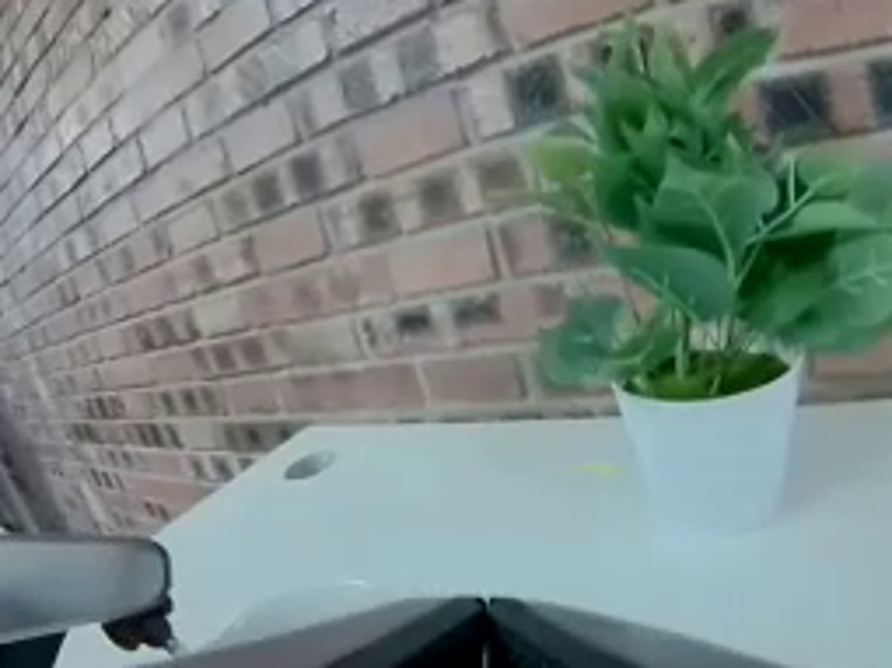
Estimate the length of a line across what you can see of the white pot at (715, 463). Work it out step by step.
Physical size ~ 7.9 cm
Opposite edges: (642, 467), (787, 443)
Size in pixels = sqrt((787 - 642)**2 + (467 - 443)**2) = 147 px
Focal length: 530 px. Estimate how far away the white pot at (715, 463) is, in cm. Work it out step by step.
Depth = focal length * physical size / size in pixels = 530 * 7.9 / 147 = 28.5 cm
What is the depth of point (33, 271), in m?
0.902
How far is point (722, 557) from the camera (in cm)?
27.5
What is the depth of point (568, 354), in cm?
32.1
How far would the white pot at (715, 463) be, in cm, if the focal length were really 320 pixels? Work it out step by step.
Depth = focal length * physical size / size in pixels = 320 * 7.9 / 147 = 17.2 cm
